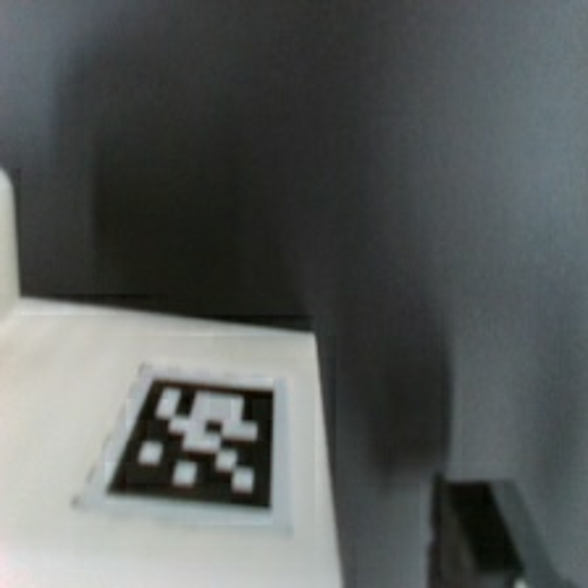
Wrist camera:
### Give me the depth of pixel <297, 153>. In centimeters, please. Leave out the unit.
8

### How long would a straight line from pixel <64, 108> to pixel <45, 387> be in centimeters? Leave out the unit.
3

### What is the distance between the camera and pixel <237, 274> in centimeters? Leave out the unit.
8

### Please give distance of pixel <297, 153> from pixel <402, 429>. In centimeters, please. Leave out the unit.
4

### What's the straight distance from pixel <237, 274> over to pixel <90, 318> in centimeters? Leave out the unit.
3

### Find the depth of pixel <64, 108>. In centimeters, please. Leave out the unit.
8

### What's the depth of pixel <90, 318> in this frame in centimeters? Leave out the unit.
8

### What's the z-distance of pixel <3, 334> from the camera in centimeters? Leave out the unit.
7

